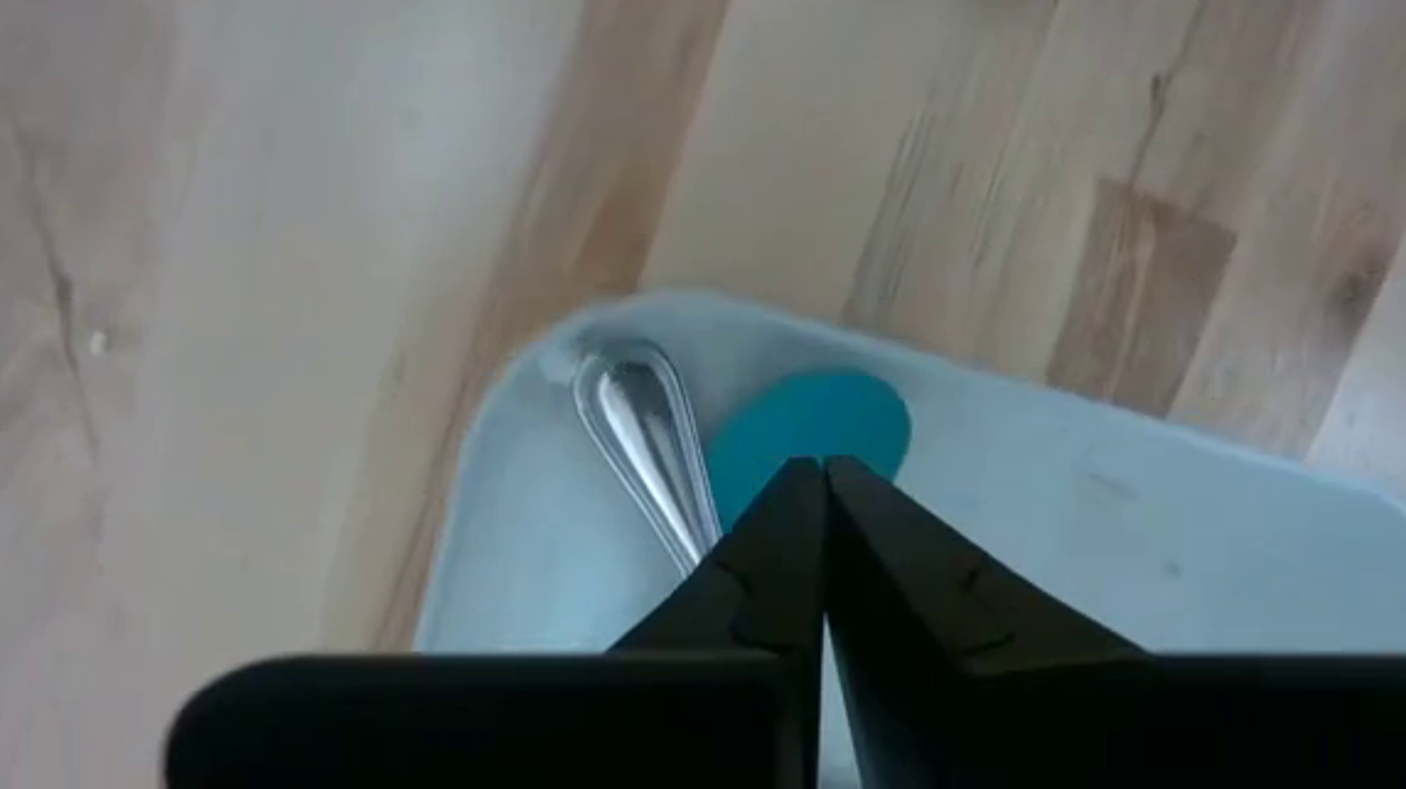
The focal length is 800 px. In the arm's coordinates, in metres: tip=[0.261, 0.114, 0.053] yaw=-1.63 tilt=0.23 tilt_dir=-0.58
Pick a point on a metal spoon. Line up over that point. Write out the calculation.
Metal spoon: at (655, 438)
Where the gripper would land: (769, 397)
Error right in the picture ~ -0.025 m
Error up in the picture ~ -0.007 m
Picture right, in the arm's axes = (cos(yaw), sin(yaw)) = (cos(-1.63), sin(-1.63)) = (-0.059, -0.998)
Picture up, in the arm's axes = (-sin(yaw), cos(yaw)) = (0.998, -0.059)
Move = error right * picture right + error up * picture up = -0.025 * (-0.059, -0.998) + (-0.007) * (0.998, -0.059) = (-0.006, 0.025) m
New position = tip + move = (0.261, 0.114) + (-0.006, 0.025) = (0.255, 0.139) m
Distance to move = sqrt((-0.006)**2 + 0.025**2) = 0.026 m
Lined up before moving (within 0.02 m)? 0.026 >= 0.02, so no
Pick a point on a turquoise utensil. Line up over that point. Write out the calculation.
Turquoise utensil: at (809, 436)
Where the gripper would land: (769, 397)
Error right in the picture ~ 0.010 m
Error up in the picture ~ -0.008 m
Picture right, in the arm's axes = (cos(yaw), sin(yaw)) = (cos(-1.63), sin(-1.63)) = (-0.059, -0.998)
Picture up, in the arm's axes = (-sin(yaw), cos(yaw)) = (0.998, -0.059)
Move = error right * picture right + error up * picture up = 0.010 * (-0.059, -0.998) + (-0.008) * (0.998, -0.059) = (-0.009, -0.010) m
New position = tip + move = (0.261, 0.114) + (-0.009, -0.010) = (0.252, 0.104) m
Distance to move = sqrt((-0.009)**2 + (-0.010)**2) = 0.013 m
Lined up before moving (within 0.02 m)? 0.013 < 0.02, so yes
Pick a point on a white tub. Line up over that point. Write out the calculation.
White tub: at (1244, 546)
Where the gripper would land: (769, 397)
Error right in the picture ~ 0.127 m
Error up in the picture ~ -0.045 m
Picture right, in the arm's axes = (cos(yaw), sin(yaw)) = (cos(-1.63), sin(-1.63)) = (-0.059, -0.998)
Picture up, in the arm's axes = (-sin(yaw), cos(yaw)) = (0.998, -0.059)
Move = error right * picture right + error up * picture up = 0.127 * (-0.059, -0.998) + (-0.045) * (0.998, -0.059) = (-0.052, -0.124) m
New position = tip + move = (0.261, 0.114) + (-0.052, -0.124) = (0.209, -0.010) m
Distance to move = sqrt((-0.052)**2 + (-0.124)**2) = 0.134 m
Lined up before moving (within 0.02 m)? 0.134 >= 0.02, so no
